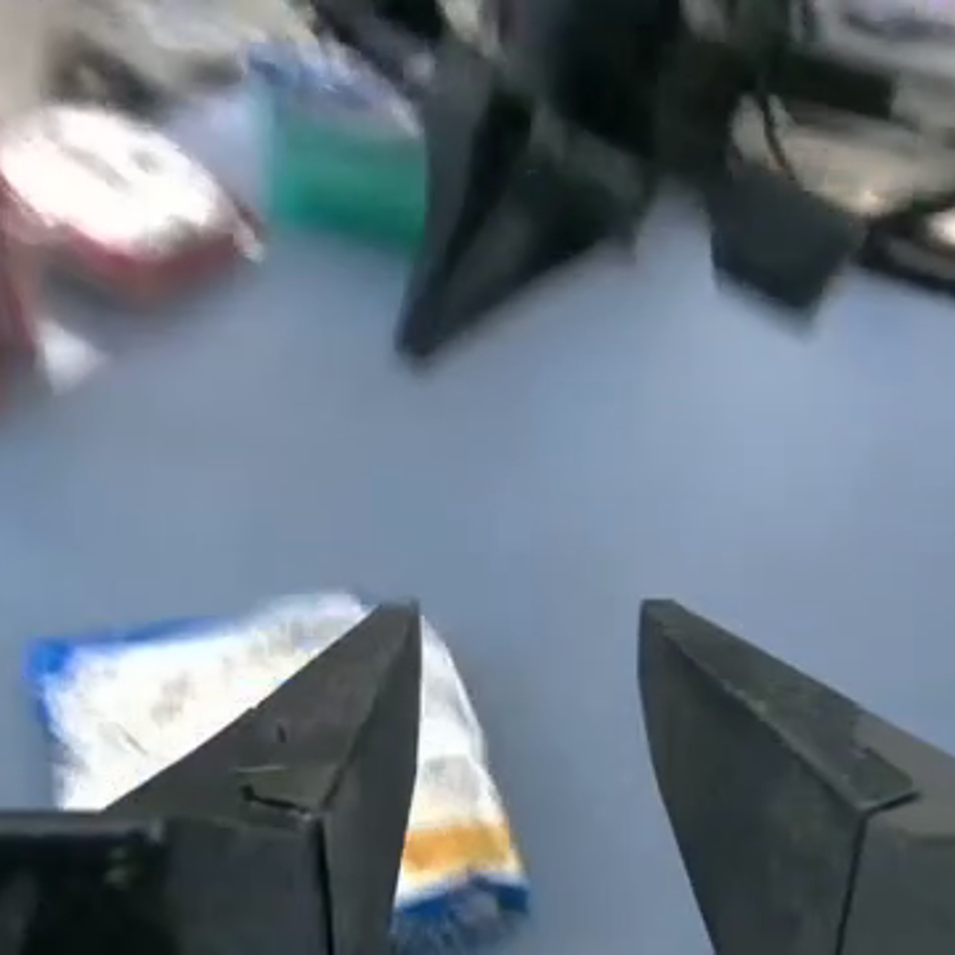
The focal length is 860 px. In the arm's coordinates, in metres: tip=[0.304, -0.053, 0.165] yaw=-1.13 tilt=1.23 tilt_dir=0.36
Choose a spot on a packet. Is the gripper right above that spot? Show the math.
Packet: pixel (187, 696)
Where the gripper would land: below the image
Error right in the image ≈ -0.062 m
Error up in the image ≈ 0.080 m
Image right, in the arm's axes = (cos(yaw), sin(yaw)) = (cos(-1.13), sin(-1.13)) = (0.427, -0.904)
Image up, in the arm's axes = (-sin(yaw), cos(yaw)) = (0.904, 0.427)
Move = error right × image right + error up × image up = -0.062 × (0.427, -0.904) + 0.080 × (0.904, 0.427) = (0.046, 0.090) m
Goal = tip + move = (0.304, -0.053) + (0.046, 0.090) = (0.350, 0.037) m
Length of the move = √(0.046² + 0.090²) = 0.101 m
Lined up (within 0.02 m)? 0.101 ≥ 0.02, so no
